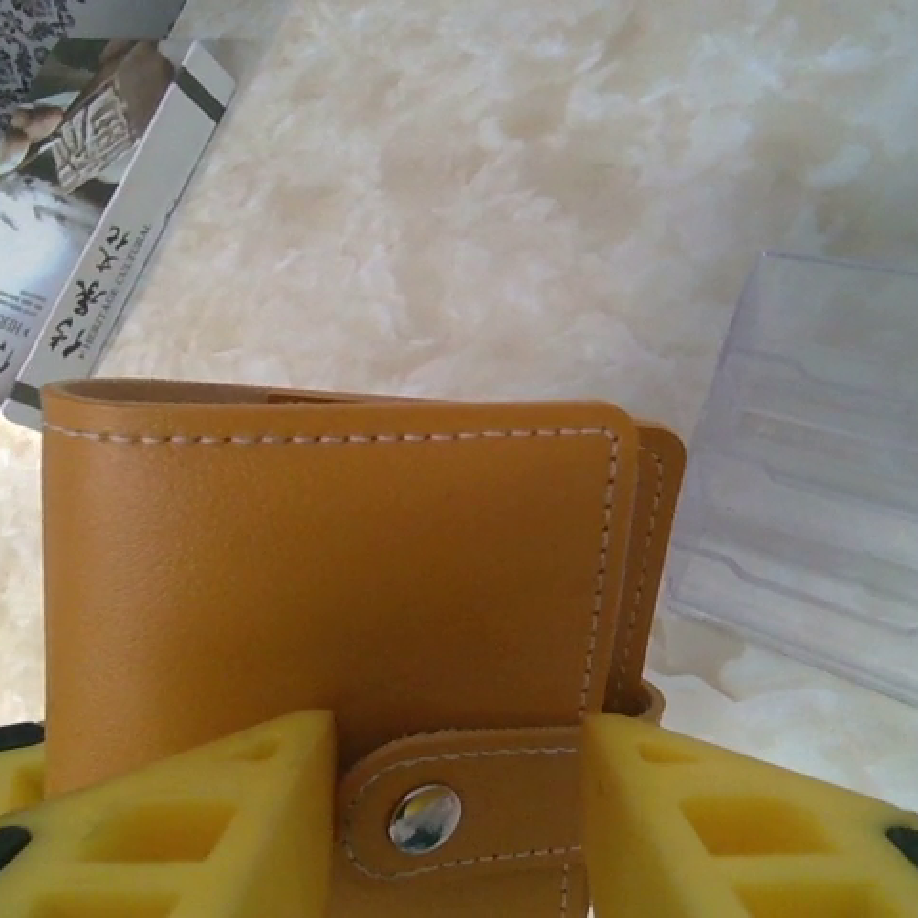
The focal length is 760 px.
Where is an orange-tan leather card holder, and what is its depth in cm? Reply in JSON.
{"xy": [433, 572], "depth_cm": 8.6}
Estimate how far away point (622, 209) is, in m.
0.348
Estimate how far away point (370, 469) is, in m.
0.081
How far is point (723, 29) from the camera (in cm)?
35.4
